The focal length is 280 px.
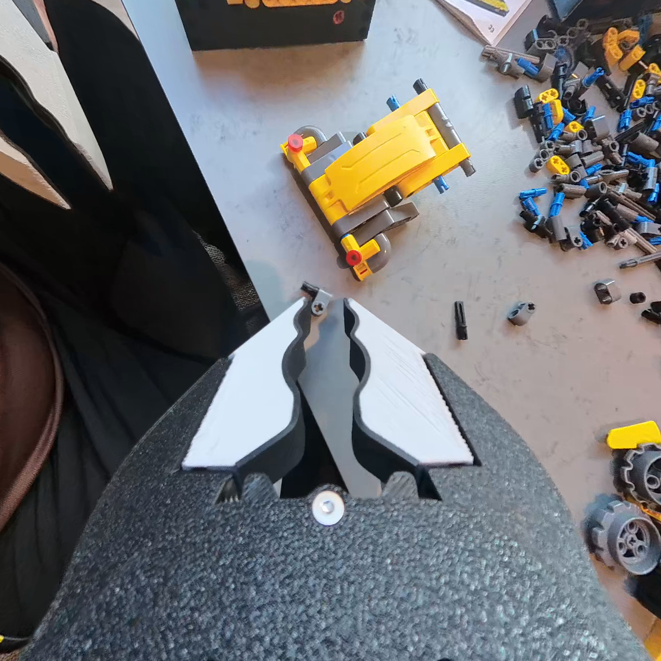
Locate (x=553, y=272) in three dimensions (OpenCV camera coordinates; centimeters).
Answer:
(14.5, -3.7, 18.0)

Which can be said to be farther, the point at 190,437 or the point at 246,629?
the point at 190,437

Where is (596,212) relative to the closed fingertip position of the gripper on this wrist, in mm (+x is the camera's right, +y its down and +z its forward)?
(176, -64, 30)

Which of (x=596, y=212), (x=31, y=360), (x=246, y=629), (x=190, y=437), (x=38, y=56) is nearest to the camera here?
(x=246, y=629)

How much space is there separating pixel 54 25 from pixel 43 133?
11.5 cm

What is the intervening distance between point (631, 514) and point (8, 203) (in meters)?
0.518

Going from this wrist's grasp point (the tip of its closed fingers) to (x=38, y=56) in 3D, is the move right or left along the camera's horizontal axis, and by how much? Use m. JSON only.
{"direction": "left", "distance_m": 0.146}

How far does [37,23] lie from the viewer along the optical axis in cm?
13.7

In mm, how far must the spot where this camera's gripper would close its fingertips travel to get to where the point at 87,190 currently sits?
307

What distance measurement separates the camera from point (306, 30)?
0.520 feet

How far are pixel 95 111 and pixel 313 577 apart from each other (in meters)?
0.428

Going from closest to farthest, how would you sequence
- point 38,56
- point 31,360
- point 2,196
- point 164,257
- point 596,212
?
point 38,56
point 596,212
point 31,360
point 2,196
point 164,257

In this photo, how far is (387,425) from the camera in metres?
0.072

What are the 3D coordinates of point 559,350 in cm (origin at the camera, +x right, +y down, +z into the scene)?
(14.5, 1.3, 17.6)

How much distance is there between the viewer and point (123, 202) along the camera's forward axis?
0.324m

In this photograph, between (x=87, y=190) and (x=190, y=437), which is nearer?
(x=190, y=437)

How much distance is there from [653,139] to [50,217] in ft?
1.633

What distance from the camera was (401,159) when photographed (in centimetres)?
13.5

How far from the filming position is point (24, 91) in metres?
0.140

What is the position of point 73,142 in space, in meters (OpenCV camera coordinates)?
(-0.140, -0.103, 0.151)

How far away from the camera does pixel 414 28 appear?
0.587 feet

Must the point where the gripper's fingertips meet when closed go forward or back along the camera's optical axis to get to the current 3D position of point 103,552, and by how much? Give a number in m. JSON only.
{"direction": "back", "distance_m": 0.104}

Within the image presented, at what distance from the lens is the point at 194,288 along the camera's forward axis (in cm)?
37.0

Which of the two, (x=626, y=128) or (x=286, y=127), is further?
(x=626, y=128)

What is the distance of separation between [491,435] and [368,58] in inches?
8.73

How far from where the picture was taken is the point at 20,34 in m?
0.133

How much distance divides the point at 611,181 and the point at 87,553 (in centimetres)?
30.2
